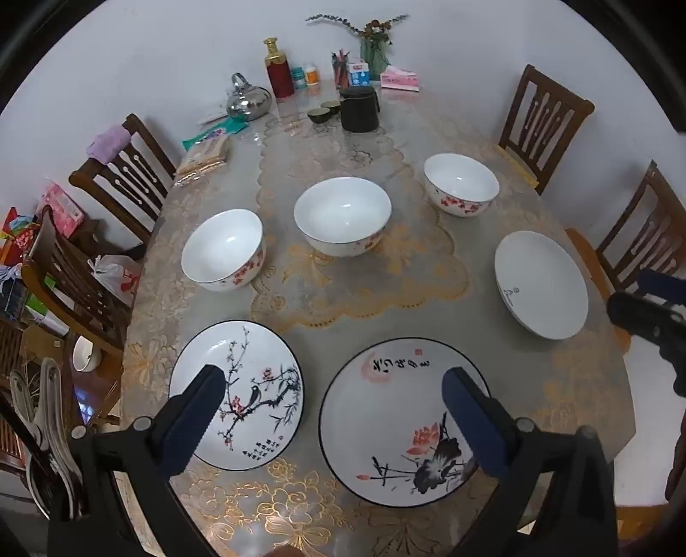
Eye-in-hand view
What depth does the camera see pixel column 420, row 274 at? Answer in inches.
13.0 inches

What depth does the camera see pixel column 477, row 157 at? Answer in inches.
17.6 inches

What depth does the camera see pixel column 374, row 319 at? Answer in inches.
12.1 inches

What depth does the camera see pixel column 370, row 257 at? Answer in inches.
13.9 inches

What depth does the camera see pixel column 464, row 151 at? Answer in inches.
18.2 inches

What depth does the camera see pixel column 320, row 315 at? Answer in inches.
12.6 inches

